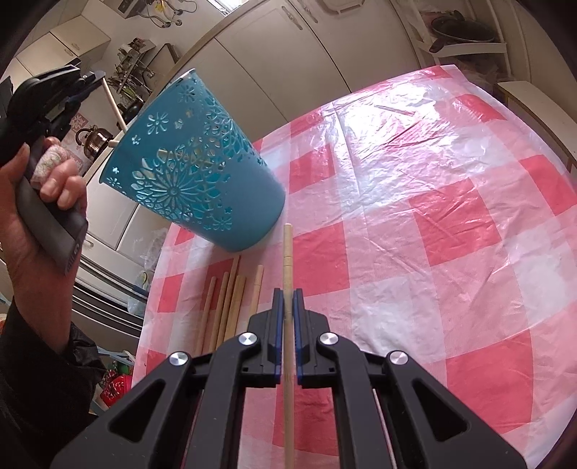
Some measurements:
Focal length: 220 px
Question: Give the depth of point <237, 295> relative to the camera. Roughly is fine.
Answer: 0.20 m

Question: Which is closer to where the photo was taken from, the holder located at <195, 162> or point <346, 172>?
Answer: The holder located at <195, 162>

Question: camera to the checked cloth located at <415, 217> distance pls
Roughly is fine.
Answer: 0.14 m

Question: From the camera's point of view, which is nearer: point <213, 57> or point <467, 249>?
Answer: Point <467, 249>

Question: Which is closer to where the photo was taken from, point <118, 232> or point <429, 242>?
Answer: Point <429, 242>

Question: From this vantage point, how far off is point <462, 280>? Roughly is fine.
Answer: 0.10 m

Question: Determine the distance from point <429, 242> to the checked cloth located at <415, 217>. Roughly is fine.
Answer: 0.02 m

